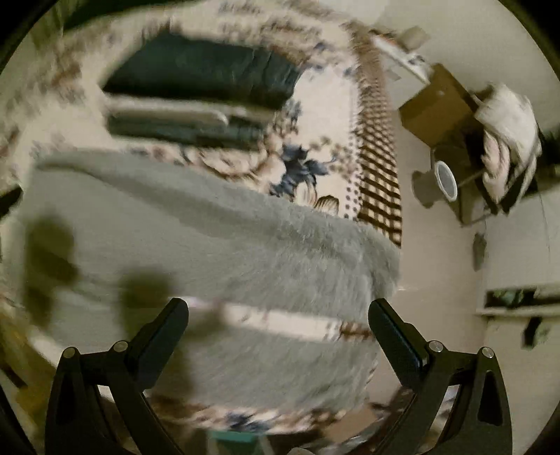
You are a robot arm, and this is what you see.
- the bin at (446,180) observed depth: 964 mm
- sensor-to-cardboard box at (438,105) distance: 1002 mm
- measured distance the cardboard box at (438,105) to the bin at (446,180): 619 mm
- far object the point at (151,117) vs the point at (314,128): the point at (314,128)
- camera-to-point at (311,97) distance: 411 mm
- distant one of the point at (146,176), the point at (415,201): the point at (415,201)
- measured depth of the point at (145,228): 292 mm
